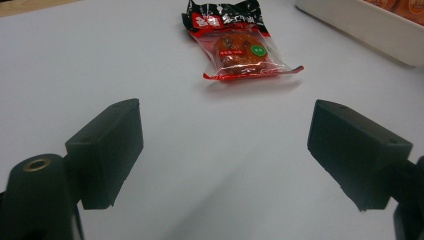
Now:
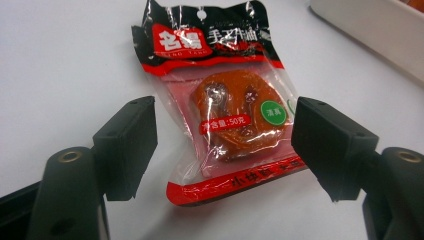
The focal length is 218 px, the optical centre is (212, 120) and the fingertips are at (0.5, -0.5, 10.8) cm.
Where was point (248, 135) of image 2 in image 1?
[243, 58]
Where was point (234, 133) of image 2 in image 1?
[236, 57]
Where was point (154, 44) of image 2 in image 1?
[193, 23]
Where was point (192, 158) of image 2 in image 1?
[214, 69]
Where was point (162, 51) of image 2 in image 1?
[197, 26]
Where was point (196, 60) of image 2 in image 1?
[216, 30]
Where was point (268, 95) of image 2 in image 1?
[256, 43]
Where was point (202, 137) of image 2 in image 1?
[219, 58]
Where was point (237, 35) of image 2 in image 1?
[241, 19]
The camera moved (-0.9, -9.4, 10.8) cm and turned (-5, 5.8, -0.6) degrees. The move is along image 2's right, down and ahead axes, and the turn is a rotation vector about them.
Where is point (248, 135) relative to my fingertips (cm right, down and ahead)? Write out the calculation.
Same point in image 1: (243, 58)
Lens distortion: small
With the camera's turn undone = (243, 58) rotated by (5, -5.8, 0.6) degrees = (222, 38)
Parallax in y = 38 − 135 = -97 px
Pixels from centre = 38 − 120 = -82 px
Depth = (focal length × move down − pixels from centre × move ahead) ÷ parallax = (218 × (-9.4) − (-82) × 10.8) ÷ (-97) = (-2049.2 − (-885.6)) ÷ (-97) = -1163.6 ÷ (-97) = 12.0 cm
Right of the camera = (x − centre x) × depth ÷ focal length = (248 − 212) × 12.0 ÷ 218 = 2.0 cm
Down from the camera = (y − centre y) × depth ÷ focal length = (135 − 120) × 12.0 ÷ 218 = 0.8 cm
Offset = (right, down, depth) − fingertips = (2.0, 0.8, 12.0) − (0.5, -0.5, 10.8) = (1.5, 1.3, 1.2) cm
Between the fingers? maybe
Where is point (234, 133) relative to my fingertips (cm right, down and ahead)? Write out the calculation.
Same point in image 1: (236, 57)
Lens distortion: small
With the camera's turn undone = (236, 57) rotated by (5, -5.8, 0.6) degrees = (215, 36)
Parallax in y = 36 − 133 = -97 px
Pixels from centre = 36 − 120 = -84 px
Depth = (focal length × move down − pixels from centre × move ahead) ÷ parallax = (218 × (-9.4) − (-84) × 10.8) ÷ (-97) = (-2049.2 − (-907.2)) ÷ (-97) = -1142 ÷ (-97) = 11.8 cm
Right of the camera = (x − centre x) × depth ÷ focal length = (234 − 212) × 11.8 ÷ 218 = 1.2 cm
Down from the camera = (y − centre y) × depth ÷ focal length = (133 − 120) × 11.8 ÷ 218 = 0.7 cm
Offset = (right, down, depth) − fingertips = (1.2, 0.7, 11.8) − (0.5, -0.5, 10.8) = (0.7, 1.2, 1.0) cm
Between the fingers? maybe
